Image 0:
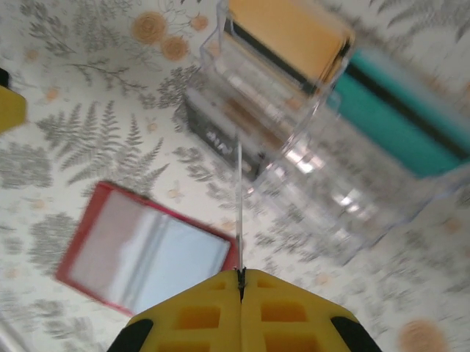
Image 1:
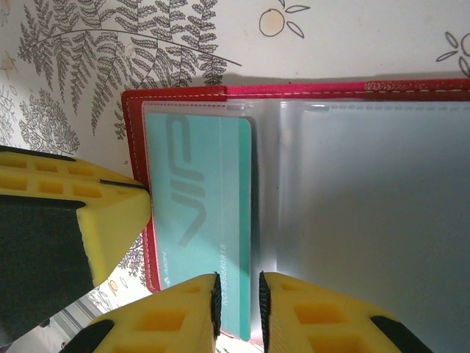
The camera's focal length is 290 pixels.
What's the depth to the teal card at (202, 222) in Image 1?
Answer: 4.4 inches
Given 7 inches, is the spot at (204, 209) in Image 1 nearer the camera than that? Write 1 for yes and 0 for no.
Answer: 1
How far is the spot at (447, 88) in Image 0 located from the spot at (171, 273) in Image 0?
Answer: 12.4 inches
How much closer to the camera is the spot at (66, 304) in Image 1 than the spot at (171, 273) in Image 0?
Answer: 6.2 inches
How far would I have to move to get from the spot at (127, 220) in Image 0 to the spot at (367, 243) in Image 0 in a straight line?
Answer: 8.8 inches
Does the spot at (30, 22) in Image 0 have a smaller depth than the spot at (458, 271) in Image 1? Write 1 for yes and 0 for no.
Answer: 0
